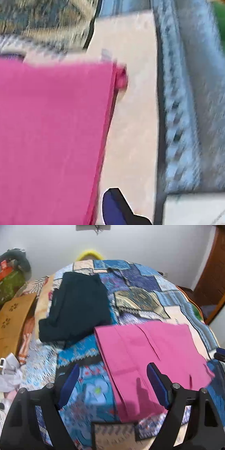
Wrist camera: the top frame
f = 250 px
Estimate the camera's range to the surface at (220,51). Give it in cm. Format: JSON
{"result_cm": 29.1}

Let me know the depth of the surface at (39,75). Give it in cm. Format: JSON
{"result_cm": 22.0}

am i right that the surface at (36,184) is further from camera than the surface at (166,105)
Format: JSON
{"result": false}

